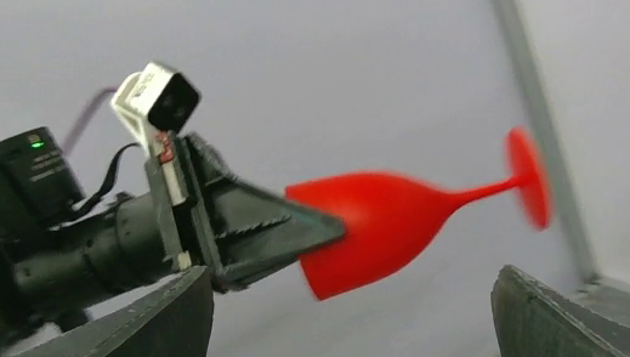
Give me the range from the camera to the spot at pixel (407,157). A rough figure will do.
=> It's roughly 0.85 m from the lens.
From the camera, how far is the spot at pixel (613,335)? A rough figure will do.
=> 0.09 m from the camera.
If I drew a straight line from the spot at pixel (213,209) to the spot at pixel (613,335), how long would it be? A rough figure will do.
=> roughly 0.28 m
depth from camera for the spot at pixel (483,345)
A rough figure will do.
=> I'd say 0.92 m.
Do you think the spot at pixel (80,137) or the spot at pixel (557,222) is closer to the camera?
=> That would be the spot at pixel (80,137).
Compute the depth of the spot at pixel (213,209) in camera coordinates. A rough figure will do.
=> 0.34 m, roughly.
